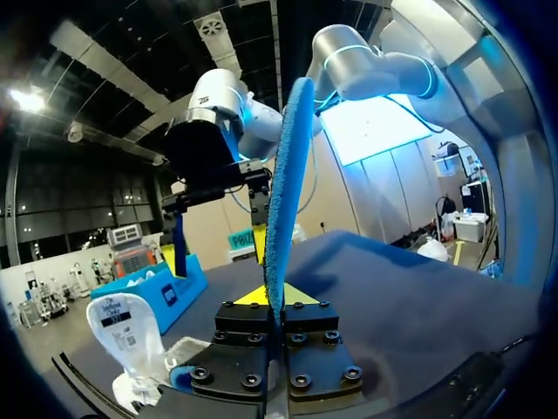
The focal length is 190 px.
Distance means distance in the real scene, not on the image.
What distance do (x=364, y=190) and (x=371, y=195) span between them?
0.117 metres

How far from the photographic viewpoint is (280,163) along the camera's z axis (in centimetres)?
6.6

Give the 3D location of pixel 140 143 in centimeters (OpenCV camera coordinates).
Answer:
(-543.3, -279.9, 546.7)

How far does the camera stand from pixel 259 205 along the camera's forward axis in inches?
7.03

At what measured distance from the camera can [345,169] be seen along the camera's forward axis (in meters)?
1.980

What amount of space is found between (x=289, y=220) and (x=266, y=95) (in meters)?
7.234

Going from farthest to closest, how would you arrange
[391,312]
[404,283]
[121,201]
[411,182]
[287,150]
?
[121,201] > [411,182] > [404,283] > [391,312] > [287,150]

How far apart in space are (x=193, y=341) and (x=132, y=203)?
28.623 feet

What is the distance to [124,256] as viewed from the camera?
2.129 m

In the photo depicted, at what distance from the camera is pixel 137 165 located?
6.699 m

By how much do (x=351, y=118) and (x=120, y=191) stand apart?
8405 mm

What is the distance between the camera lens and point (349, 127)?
1.634 m

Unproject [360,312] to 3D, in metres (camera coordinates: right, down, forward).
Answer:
(0.137, 0.161, 0.251)

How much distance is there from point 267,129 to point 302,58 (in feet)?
20.549

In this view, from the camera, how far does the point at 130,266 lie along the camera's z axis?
2.175 meters

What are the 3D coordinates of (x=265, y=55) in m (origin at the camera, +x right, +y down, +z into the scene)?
(-0.357, -4.792, 4.043)

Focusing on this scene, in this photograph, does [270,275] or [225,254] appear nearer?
[270,275]

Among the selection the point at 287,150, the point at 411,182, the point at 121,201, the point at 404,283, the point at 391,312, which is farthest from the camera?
the point at 121,201

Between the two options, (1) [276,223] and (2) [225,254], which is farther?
(2) [225,254]

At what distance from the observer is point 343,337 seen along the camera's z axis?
0.209m

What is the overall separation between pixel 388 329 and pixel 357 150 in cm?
181.0

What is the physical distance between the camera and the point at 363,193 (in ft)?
6.541

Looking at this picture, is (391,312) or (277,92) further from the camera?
(277,92)
